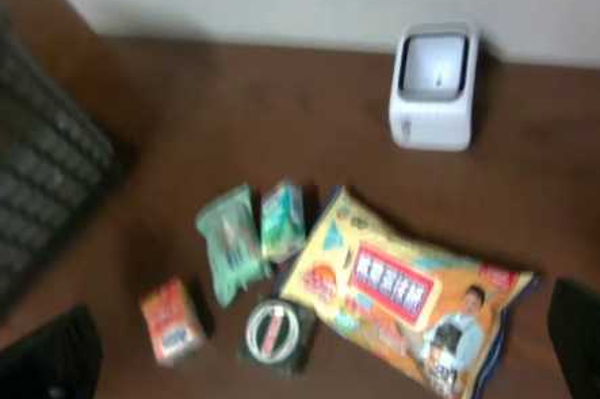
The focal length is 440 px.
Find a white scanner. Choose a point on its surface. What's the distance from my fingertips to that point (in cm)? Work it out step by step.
Where the fingertips would meet: pixel (309, 328), depth ≈ 9.5 cm
White scanner: pixel (439, 46), depth ≈ 48.5 cm
Ahead = object depth - fingertip depth = 48.5 - 9.5 = 39.0 cm
Right of the fingertips ≈ 14.3 cm
Down from the fingertips ≈ -16.8 cm
Total distance = √(ahead² + right² + down²) = √(39.0² + 14.3² + (-16.8)²) = 44.8 cm
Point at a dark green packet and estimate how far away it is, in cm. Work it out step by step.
Position in the image: (279, 329)
Opposite edges: (268, 366), (289, 302)
Span in the image = √((289 - 268)² + (366 - 302)²) = 67 px
Real span ≈ 6.3 cm
Distance = focal length · real span / span in the image = 440 · 6.3 / 67 = 41.4 cm
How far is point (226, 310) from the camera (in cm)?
49.1
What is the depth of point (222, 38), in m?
0.773
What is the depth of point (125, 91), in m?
0.787
